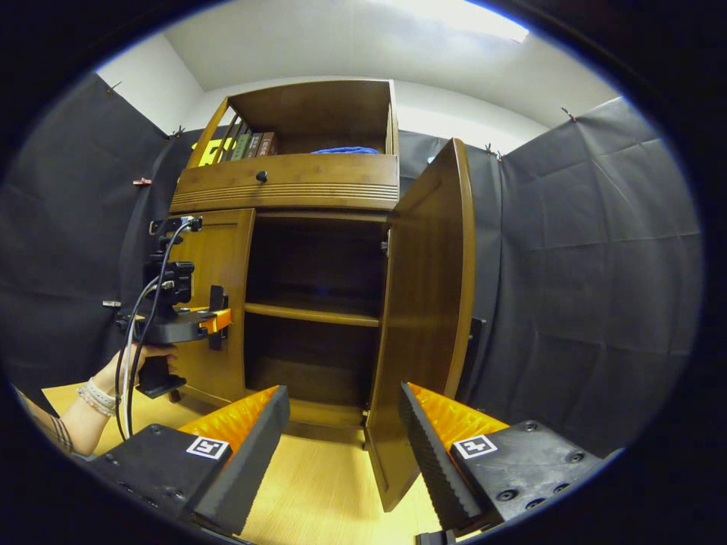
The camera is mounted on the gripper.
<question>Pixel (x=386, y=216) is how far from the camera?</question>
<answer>0.454 m</answer>
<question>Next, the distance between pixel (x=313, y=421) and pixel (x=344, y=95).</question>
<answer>1.092 m</answer>
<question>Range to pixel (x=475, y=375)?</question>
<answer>1.043 m</answer>
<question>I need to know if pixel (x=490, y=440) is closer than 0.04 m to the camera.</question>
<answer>no</answer>
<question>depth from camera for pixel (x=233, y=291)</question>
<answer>0.439 m</answer>
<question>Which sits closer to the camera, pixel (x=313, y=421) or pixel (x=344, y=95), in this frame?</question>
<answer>pixel (x=313, y=421)</answer>
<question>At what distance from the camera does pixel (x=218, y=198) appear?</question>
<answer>0.453 m</answer>
